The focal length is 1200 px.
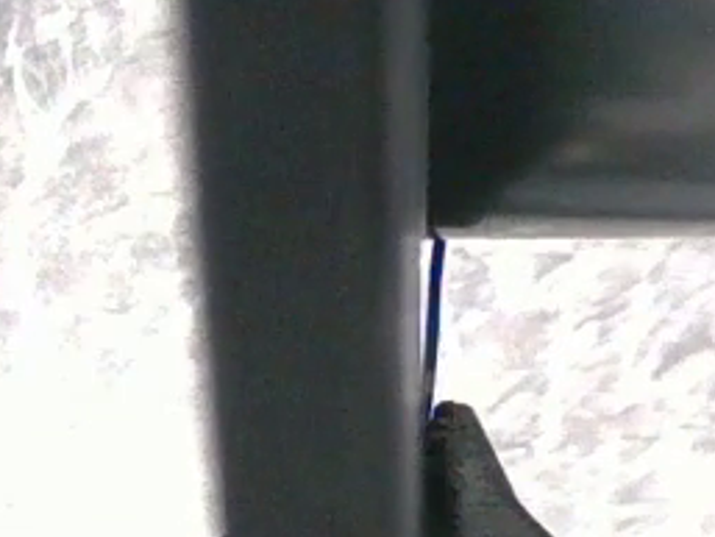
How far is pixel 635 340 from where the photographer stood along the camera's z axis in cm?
43.9

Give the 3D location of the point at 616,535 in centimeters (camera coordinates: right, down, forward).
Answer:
(10.0, 10.3, 45.4)

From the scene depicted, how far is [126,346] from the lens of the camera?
15.44 inches

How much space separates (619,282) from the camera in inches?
17.01

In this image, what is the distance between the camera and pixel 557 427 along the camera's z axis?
43.8 cm

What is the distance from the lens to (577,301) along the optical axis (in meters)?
0.43

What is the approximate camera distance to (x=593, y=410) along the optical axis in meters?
0.44

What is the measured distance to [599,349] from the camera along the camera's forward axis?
17.14 inches

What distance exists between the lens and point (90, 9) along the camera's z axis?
368mm

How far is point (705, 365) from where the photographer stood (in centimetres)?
44.9

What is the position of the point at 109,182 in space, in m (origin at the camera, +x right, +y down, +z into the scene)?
(-0.075, -0.027, 0.380)
